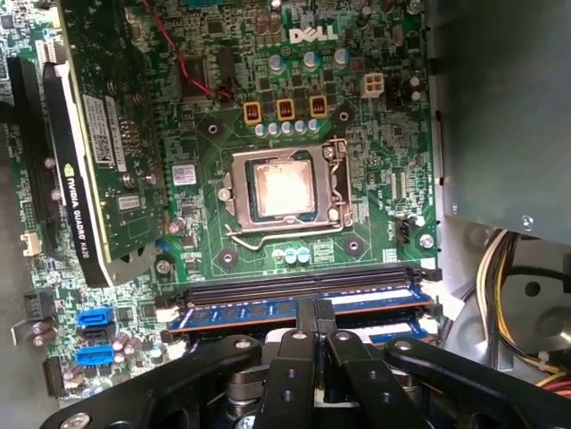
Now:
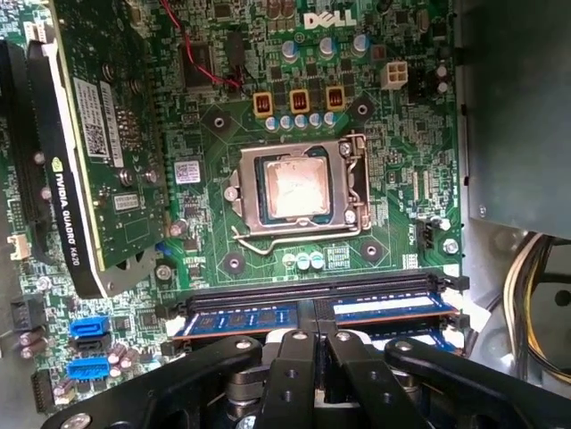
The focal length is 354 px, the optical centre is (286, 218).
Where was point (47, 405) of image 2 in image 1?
[57, 389]
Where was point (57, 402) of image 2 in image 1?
[66, 386]
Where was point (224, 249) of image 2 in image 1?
[218, 245]
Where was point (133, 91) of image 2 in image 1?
[134, 103]
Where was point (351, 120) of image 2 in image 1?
[333, 126]
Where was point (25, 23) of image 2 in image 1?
[36, 42]
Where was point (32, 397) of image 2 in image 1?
[44, 381]
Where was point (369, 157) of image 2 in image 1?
[350, 160]
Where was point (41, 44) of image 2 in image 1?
[54, 65]
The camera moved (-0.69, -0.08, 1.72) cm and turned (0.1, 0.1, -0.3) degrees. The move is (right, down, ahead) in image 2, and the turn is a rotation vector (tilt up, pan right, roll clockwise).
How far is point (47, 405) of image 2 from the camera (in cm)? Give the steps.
Match in image 1: (57, 389)
Lens distortion: small
With the camera's turn undone = (57, 389) rotated by (-0.1, -0.1, 0.3) degrees = (55, 389)
Parallax in y = 389 - 405 = -16 px
Pixels from centre = 389 - 218 = 171 px
Depth = (focal length * move down - pixels from centre * move ahead) / parallax = (354 * (-0.08) - 171 * 1.72) / (-16) = (-28.32 - 294.12) / (-16) = -322.44 / (-16) = 20.2 cm
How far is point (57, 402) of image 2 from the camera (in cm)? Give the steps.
Match in image 1: (66, 386)
Lens distortion: small
With the camera's turn undone = (66, 386) rotated by (-0.1, -0.1, 0.3) degrees = (64, 386)
Parallax in y = 386 - 402 = -16 px
Pixels from centre = 386 - 218 = 168 px
Depth = (focal length * move down - pixels from centre * move ahead) / parallax = (354 * (-0.08) - 168 * 1.72) / (-16) = (-28.32 - 288.96) / (-16) = -317.28 / (-16) = 19.8 cm
